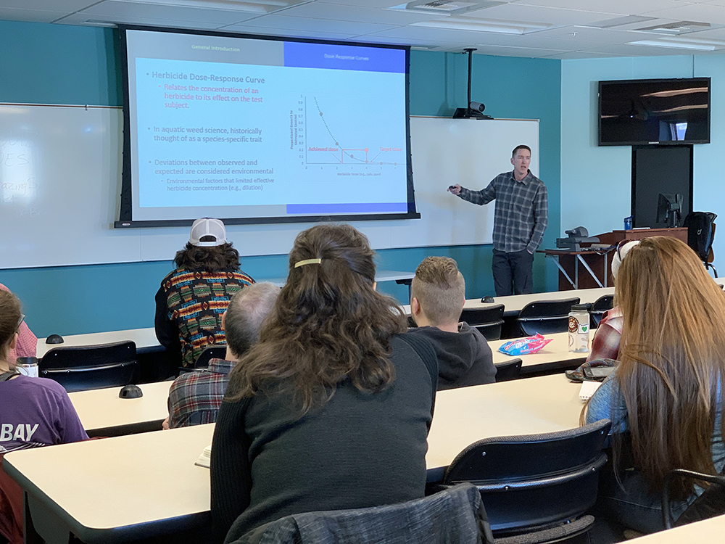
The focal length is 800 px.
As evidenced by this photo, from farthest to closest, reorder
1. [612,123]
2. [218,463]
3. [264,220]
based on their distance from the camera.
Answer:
[612,123] > [264,220] > [218,463]

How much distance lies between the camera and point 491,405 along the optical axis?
7.73 ft

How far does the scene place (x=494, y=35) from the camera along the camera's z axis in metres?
7.01

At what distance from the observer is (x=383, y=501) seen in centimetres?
146

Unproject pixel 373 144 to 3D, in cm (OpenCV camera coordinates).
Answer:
(10, -115, 727)

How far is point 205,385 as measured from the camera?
2137 mm

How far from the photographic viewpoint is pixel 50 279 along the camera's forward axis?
6094 mm

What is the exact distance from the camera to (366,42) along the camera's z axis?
7.14 m

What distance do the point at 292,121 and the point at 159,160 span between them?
122cm

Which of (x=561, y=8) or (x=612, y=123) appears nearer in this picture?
(x=561, y=8)

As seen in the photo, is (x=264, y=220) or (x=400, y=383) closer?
(x=400, y=383)

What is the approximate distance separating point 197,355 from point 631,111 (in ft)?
21.7

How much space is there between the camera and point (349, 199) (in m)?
7.20

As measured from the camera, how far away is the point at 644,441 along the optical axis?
2.03 m

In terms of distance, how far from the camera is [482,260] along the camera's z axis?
27.2ft

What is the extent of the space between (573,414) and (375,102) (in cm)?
537

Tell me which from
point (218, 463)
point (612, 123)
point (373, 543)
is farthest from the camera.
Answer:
point (612, 123)

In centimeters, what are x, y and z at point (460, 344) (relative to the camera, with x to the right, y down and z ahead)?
(33, 25, 272)

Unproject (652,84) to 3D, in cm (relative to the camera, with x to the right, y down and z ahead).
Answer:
(314, -203, 870)

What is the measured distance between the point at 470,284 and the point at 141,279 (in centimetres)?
337

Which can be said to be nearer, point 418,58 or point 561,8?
point 561,8

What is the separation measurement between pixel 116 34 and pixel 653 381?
5330mm

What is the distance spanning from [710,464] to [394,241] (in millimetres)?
5659
